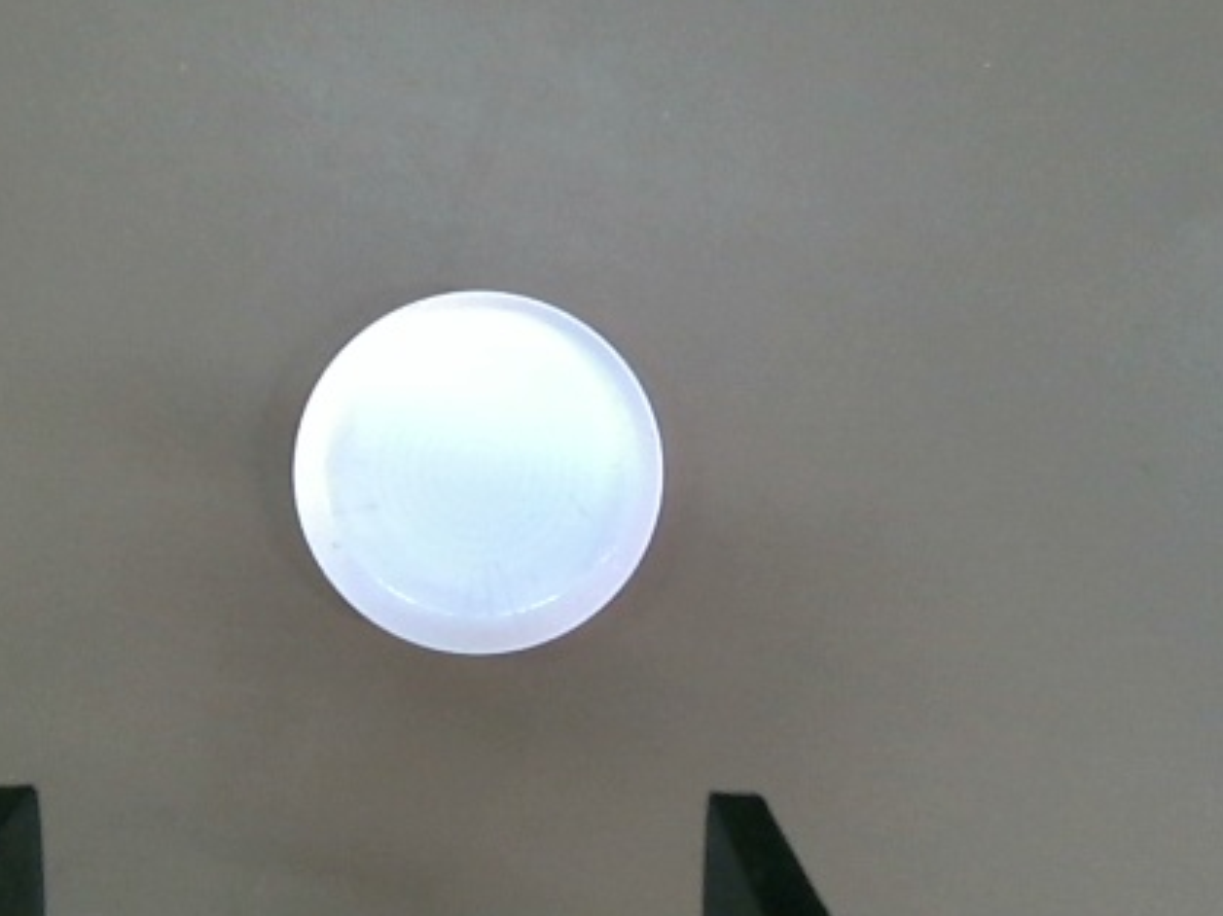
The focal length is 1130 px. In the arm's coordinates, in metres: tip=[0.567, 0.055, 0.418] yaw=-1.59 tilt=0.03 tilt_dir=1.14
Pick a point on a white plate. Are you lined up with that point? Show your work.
White plate: pixel (474, 476)
Going straight down, the gripper lands at: (450, 442)
Error right in the picture ≈ 0.012 m
Error up in the picture ≈ -0.019 m
Picture right, in the arm's axes = (cos(yaw), sin(yaw)) = (cos(-1.59), sin(-1.59)) = (-0.019, -1.000)
Picture up, in the arm's axes = (-sin(yaw), cos(yaw)) = (1.000, -0.019)
Move = error right × picture right + error up × picture up = 0.012 × (-0.019, -1.000) + (-0.019) × (1.000, -0.019) = (-0.019, -0.012) m
Target = tip + move = (0.567, 0.055) + (-0.019, -0.012) = (0.548, 0.043) m
Length of the move = √((-0.019)² + (-0.012)²) = 0.022 m
Lined up (within 0.02 m)? 0.022 ≥ 0.02, so no
